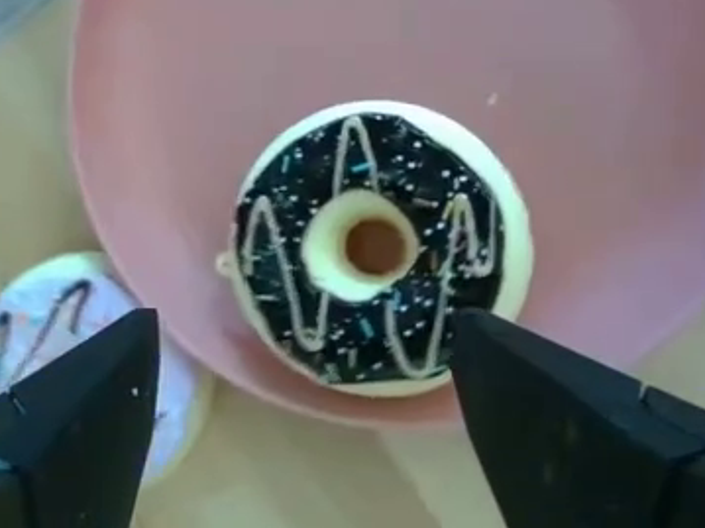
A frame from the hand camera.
Input: Reading the picture like a line of English text, which of the pink donut near (52, 324) or the chocolate donut near (376, 248) would you reach first?
Output: the pink donut
Input: In standard pixel coordinates, does the chocolate donut near (376, 248) have a larger x-coordinate than the pink donut near (52, 324)?
Output: yes
Input: Poking the plate near (615, 118) so it moves toward the image's vertical centre line: left or right side?
Output: right
